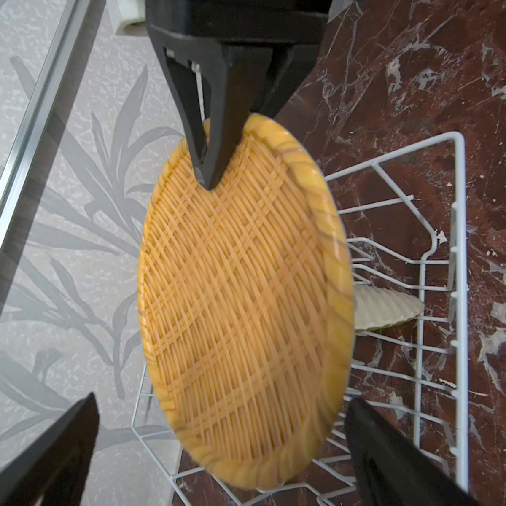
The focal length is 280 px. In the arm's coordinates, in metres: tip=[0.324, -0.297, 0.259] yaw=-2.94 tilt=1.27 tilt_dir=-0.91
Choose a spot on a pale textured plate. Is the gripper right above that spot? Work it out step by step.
Pale textured plate: at (384, 308)
Where the gripper would land: (293, 417)
Gap right in the picture ~ -0.006 m (measured parallel to the ground, though from here the point appears right of the landing spot)
Gap up in the picture ~ 0.072 m
Picture right, in the arm's axes = (cos(yaw), sin(yaw)) = (cos(-2.94), sin(-2.94)) = (-0.980, -0.200)
Picture up, in the arm's axes = (-sin(yaw), cos(yaw)) = (0.200, -0.980)
Move = gap right * picture right + gap up * picture up = -0.006 * (-0.980, -0.200) + 0.072 * (0.200, -0.980) = (0.020, -0.069) m
Goal = tip + move = (0.324, -0.297) + (0.020, -0.069) = (0.344, -0.366) m
Length of the move = sqrt(0.020**2 + (-0.069)**2) = 0.072 m
Lined up (within 0.02 m)? 0.072 >= 0.02, so no
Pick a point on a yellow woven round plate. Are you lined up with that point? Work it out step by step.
Yellow woven round plate: at (246, 313)
Where the gripper would land: (293, 417)
Gap right in the picture ~ -0.018 m
Gap up in the picture ~ 0.045 m
Picture right, in the arm's axes = (cos(yaw), sin(yaw)) = (cos(-2.94), sin(-2.94)) = (-0.980, -0.200)
Picture up, in the arm's axes = (-sin(yaw), cos(yaw)) = (0.200, -0.980)
Move = gap right * picture right + gap up * picture up = -0.018 * (-0.980, -0.200) + 0.045 * (0.200, -0.980) = (0.027, -0.041) m
Goal = tip + move = (0.324, -0.297) + (0.027, -0.041) = (0.351, -0.338) m
Length of the move = sqrt(0.027**2 + (-0.041)**2) = 0.049 m
Lined up (within 0.02 m)? 0.049 >= 0.02, so no
